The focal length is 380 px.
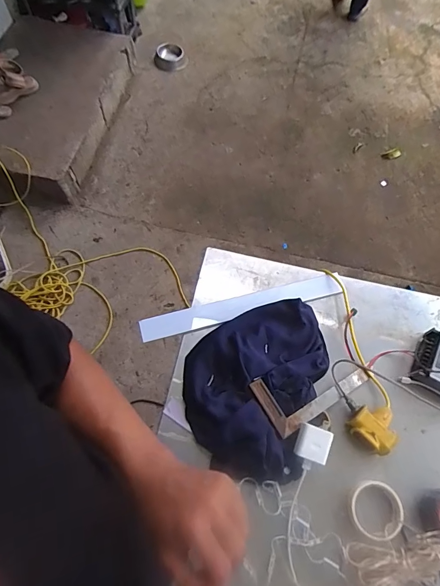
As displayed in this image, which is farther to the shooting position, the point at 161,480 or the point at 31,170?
the point at 31,170

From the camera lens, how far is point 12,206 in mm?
1936

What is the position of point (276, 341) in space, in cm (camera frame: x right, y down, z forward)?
(11.5, 9.9, 76.7)

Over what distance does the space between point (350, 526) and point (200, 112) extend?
2.299 meters

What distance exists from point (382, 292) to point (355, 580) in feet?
1.810

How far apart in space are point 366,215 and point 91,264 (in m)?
1.416

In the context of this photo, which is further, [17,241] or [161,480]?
[17,241]

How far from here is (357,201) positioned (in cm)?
200.5

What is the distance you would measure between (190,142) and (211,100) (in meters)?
0.375

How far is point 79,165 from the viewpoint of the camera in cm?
204.2

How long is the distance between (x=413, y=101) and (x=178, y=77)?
4.944 ft

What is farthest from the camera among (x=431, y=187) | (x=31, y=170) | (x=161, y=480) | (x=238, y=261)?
(x=431, y=187)

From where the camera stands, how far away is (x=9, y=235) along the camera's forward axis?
1880 mm

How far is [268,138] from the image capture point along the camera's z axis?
2194 mm

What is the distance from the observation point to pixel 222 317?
0.827 metres

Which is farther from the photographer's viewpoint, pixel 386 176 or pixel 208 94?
pixel 208 94

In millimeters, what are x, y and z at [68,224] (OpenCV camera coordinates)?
(-769, -348, 1915)

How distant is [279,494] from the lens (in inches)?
26.31

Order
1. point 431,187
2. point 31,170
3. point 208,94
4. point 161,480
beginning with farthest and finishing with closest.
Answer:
point 208,94
point 431,187
point 31,170
point 161,480

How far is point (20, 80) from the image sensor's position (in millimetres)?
2189

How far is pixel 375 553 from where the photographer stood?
0.622 m

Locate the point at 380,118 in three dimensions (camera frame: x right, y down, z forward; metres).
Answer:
(0.958, -1.043, 2.253)

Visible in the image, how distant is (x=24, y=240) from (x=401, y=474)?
1.846m
